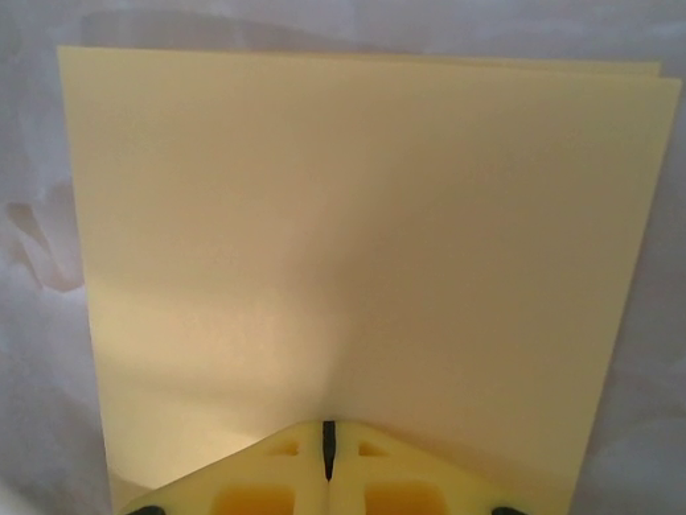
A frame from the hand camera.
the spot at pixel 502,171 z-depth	2.7 in.
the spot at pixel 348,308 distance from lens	3.3 in.
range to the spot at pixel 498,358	3.0 in.
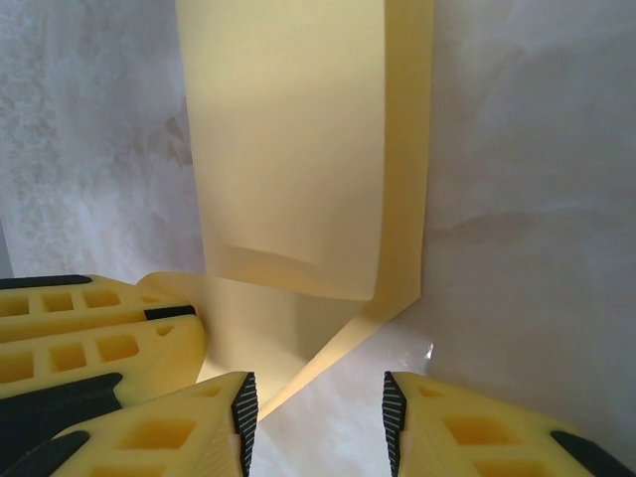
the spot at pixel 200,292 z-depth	5.0 in.
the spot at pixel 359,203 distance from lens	3.6 in.
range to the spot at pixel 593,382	2.9 in.
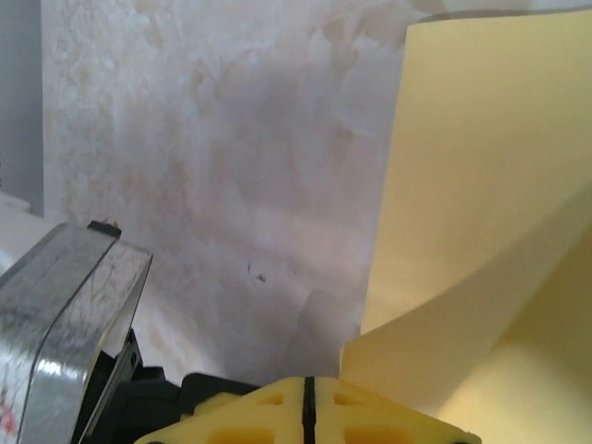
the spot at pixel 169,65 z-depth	9.6 in.
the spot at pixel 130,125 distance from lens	11.5 in.
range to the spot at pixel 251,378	7.6 in.
